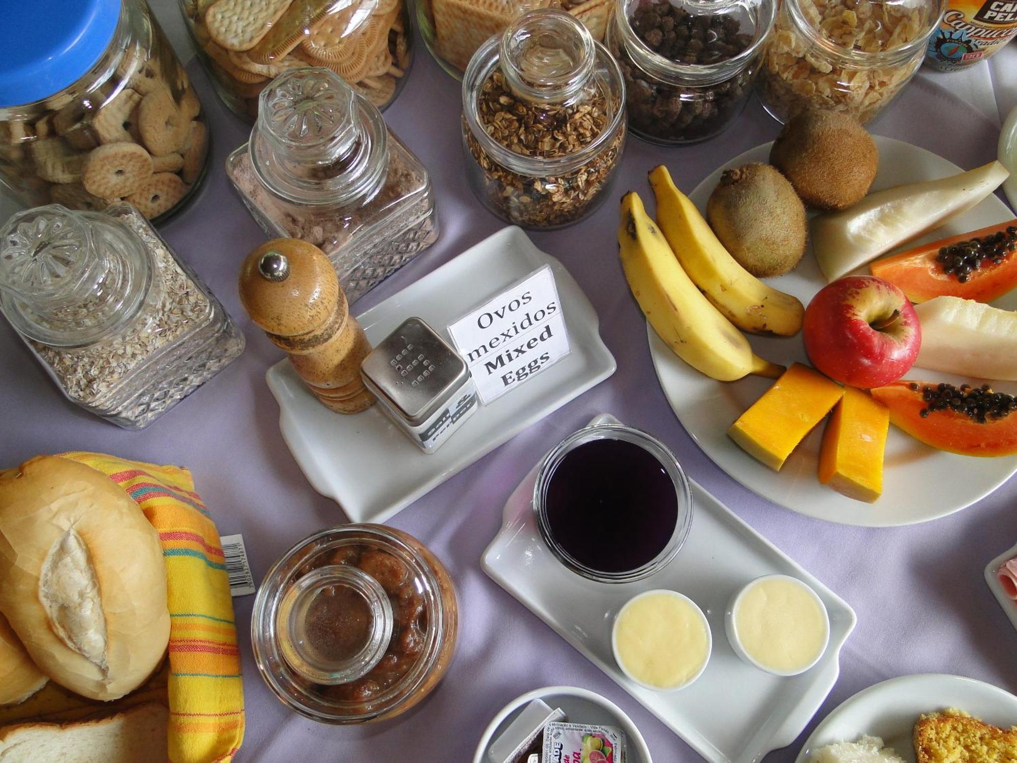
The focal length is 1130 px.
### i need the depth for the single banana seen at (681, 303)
0.697 metres

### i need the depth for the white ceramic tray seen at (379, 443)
0.731 metres

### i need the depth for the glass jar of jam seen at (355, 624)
0.620 metres

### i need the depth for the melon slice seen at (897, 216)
0.738 metres

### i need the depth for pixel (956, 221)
0.758 metres

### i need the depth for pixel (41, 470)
0.604 metres

